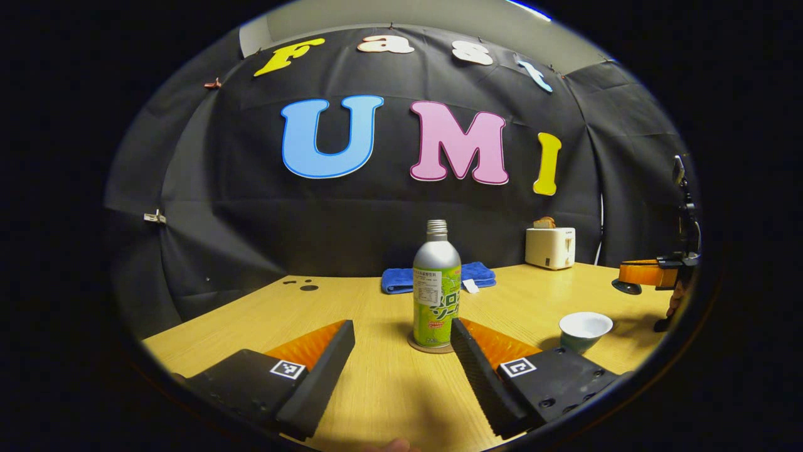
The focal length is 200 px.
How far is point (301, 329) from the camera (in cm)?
27.5
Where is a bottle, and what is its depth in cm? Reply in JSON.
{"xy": [436, 262], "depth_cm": 23.2}
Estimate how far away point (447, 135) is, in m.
0.548
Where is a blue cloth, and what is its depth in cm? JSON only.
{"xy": [397, 277], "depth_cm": 54.8}
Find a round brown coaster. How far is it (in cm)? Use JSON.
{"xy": [439, 350], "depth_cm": 22.3}
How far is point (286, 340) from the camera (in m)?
0.232
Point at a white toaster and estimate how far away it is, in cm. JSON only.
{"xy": [550, 242], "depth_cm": 56.7}
